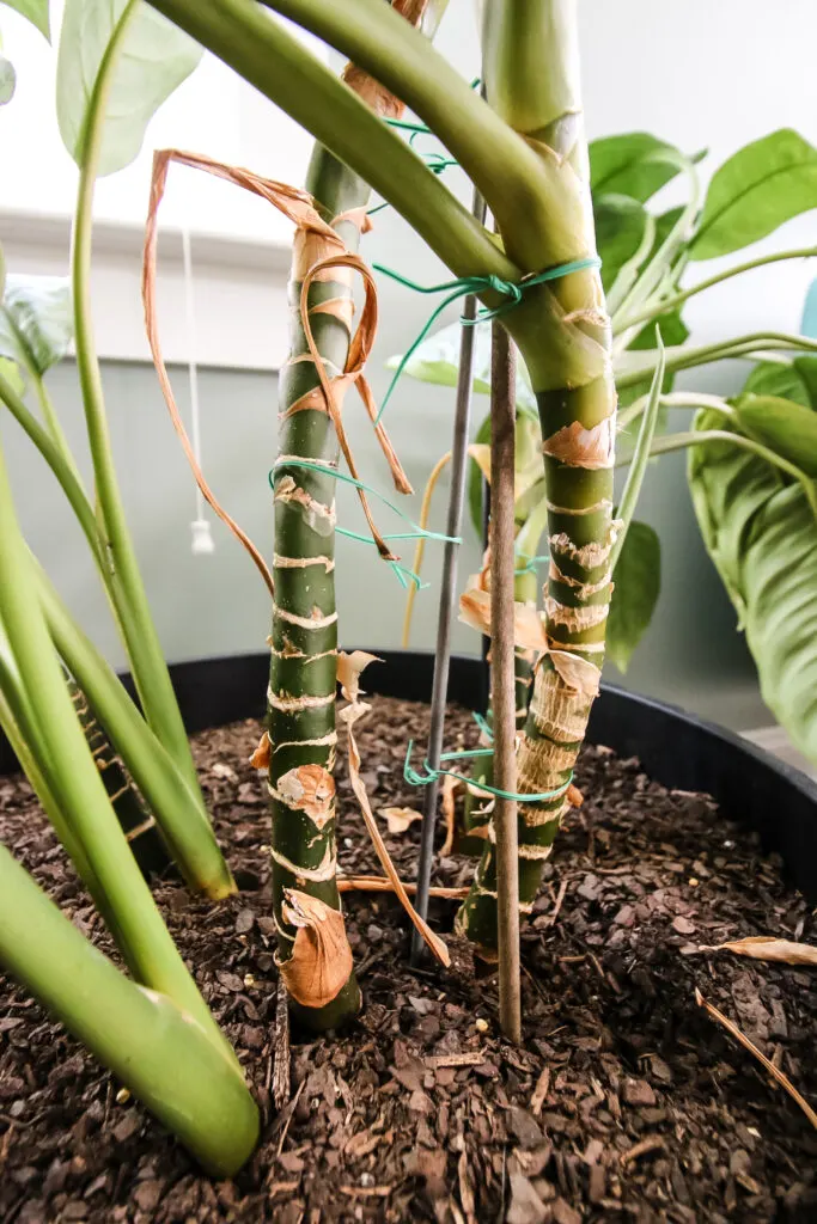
Let me know the depth of the brown wooden stake at pixel (506, 671). Use inches. Use a full sentence.
The brown wooden stake at pixel (506, 671) is at a depth of 13.4 in.
The thin metal rod at pixel (449, 609) closer than the hanging string at pixel (194, 399)?
yep
Verify: pixel (812, 465) has smaller depth from the camera than pixel (567, 245).
nope
What's the z-distance of pixel (360, 23) from the camera? Use inches. Tell me briefly.
Pixel (360, 23) sits 9.0 in from the camera.
The brown wooden stake at pixel (506, 671) and the hanging string at pixel (194, 399): distance? Use inches. Use a full sentence.
distance from the brown wooden stake at pixel (506, 671) to the hanging string at pixel (194, 399) is roughly 19.7 in
depth from camera for pixel (357, 121)
Use inches. Tell me briefly.
The distance from the camera to pixel (357, 121) is 9.7 in.
What distance separates pixel (360, 23) from the thin metal rod at pixel (449, 609)? Use inches. Use a full sentence.
The distance separating pixel (360, 23) and the thin metal rod at pixel (449, 609) is roughly 8.8 in.
